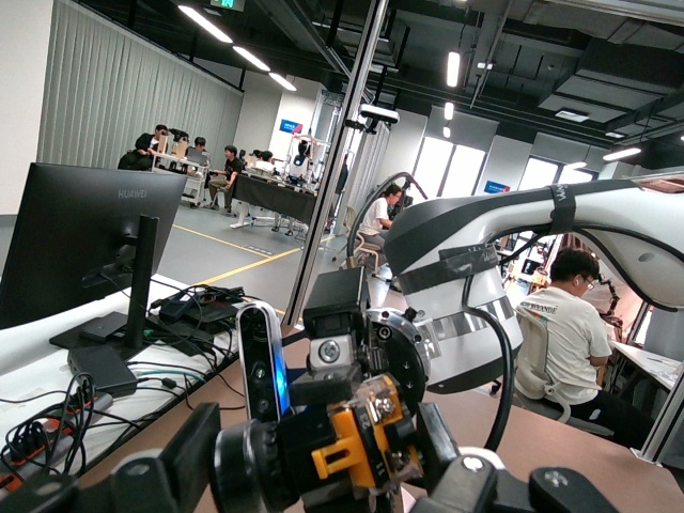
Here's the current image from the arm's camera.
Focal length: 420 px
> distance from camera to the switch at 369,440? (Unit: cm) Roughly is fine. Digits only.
13
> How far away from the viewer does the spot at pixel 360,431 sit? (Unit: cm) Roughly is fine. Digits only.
13
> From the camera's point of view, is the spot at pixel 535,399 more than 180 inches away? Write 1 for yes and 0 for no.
0
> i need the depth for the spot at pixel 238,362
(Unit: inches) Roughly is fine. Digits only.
42
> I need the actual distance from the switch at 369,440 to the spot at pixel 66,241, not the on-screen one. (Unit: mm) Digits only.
840
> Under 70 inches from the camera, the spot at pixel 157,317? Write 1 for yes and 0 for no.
1
